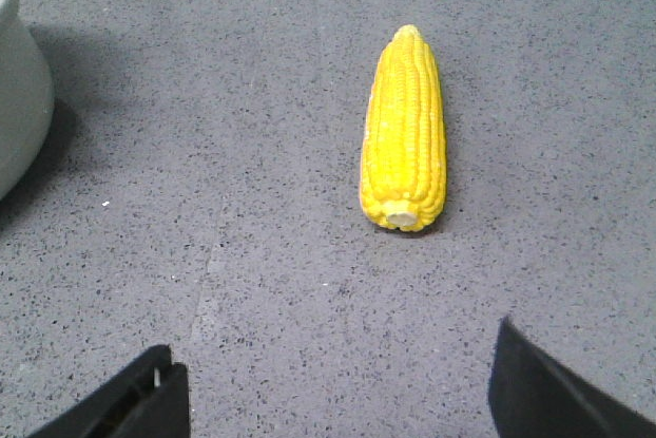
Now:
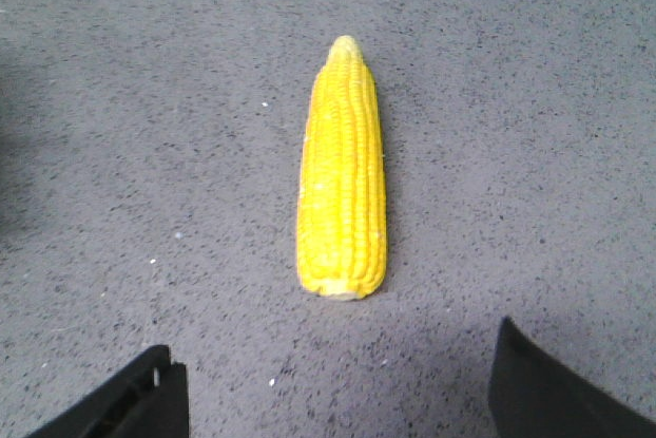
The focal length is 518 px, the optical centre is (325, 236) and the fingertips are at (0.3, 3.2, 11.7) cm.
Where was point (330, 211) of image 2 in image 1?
[395, 141]
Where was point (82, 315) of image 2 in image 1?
[156, 236]
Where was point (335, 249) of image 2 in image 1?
[399, 171]
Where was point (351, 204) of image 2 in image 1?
[415, 137]
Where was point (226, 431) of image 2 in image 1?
[284, 337]
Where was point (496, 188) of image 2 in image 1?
[549, 153]
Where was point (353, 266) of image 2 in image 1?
[416, 185]
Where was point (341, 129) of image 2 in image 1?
[405, 81]
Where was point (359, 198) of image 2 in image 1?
[422, 134]
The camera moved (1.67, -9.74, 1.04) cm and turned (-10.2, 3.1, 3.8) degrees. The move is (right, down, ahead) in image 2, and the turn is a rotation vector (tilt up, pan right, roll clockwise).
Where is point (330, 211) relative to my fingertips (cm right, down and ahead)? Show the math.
Match in image 1: (395, 141)
Lens distortion: small
Without the rotation = (395, 141) rotated by (10.2, -3.1, -3.8) degrees = (360, 38)
Disparity in y = 38 - 211 = -173 px
Pixels from centre = 38 - 236 = -198 px
Depth = (focal length * move down - pixels from centre * move ahead) / disparity = (518 * (-9.74) - (-198) * 1.04) / (-173) = (-5045.32 - (-205.92)) / (-173) = -4839.4 / (-173) = 28.0 cm
Right of the camera = (x - centre x) * depth / focal length = (330 - 325) * 28.0 / 518 = 0.3 cm
Down from the camera = (y - centre y) * depth / focal length = (211 - 236) * 28.0 / 518 = -1.4 cm
From the fingertips = (right, down, depth) - fingertips = (0.3, -1.4, 28.0) - (0.3, 3.2, 11.7) = (0.0, -4.6, 16.3) cm
Between the fingers? no
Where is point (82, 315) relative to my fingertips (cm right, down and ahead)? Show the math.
Match in image 1: (156, 236)
Lens distortion: small
Without the rotation = (156, 236) rotated by (10.2, -3.1, -3.8) degrees = (119, 155)
Disparity in y = 155 - 315 = -160 px
Pixels from centre = 155 - 236 = -81 px
Depth = (focal length * move down - pixels from centre * move ahead) / disparity = (518 * (-9.74) - (-81) * 1.04) / (-160) = (-5045.32 - (-84.24)) / (-160) = -4961.08 / (-160) = 31.0 cm
Right of the camera: about -14.4 cm
Down from the camera: about 4.6 cm
From the fingertips = (right, down, depth) - fingertips = (-14.4, 4.6, 31.0) - (0.3, 3.2, 11.7) = (-14.7, 1.4, 19.3) cm
Between the fingers? no
